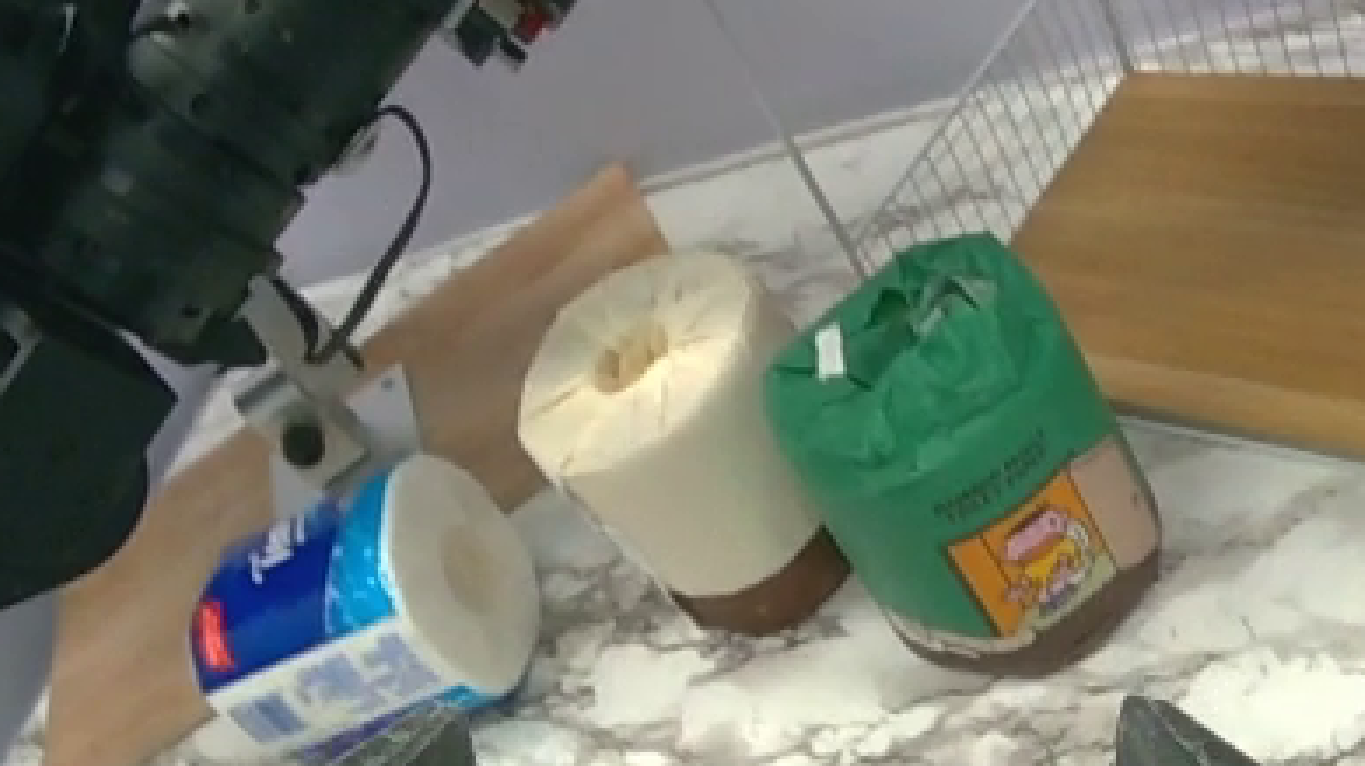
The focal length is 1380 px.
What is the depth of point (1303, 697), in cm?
44.9
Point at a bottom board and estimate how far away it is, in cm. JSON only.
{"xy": [1352, 267], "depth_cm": 53.0}
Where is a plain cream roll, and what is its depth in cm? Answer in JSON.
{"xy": [638, 407], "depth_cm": 50.8}
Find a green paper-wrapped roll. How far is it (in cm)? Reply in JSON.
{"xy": [943, 421], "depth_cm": 41.7}
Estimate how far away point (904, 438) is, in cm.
41.9
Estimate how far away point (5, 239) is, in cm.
32.8
